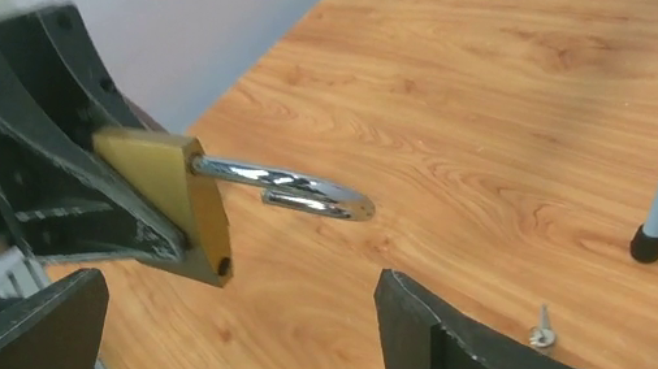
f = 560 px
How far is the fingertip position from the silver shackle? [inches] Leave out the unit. 2.2
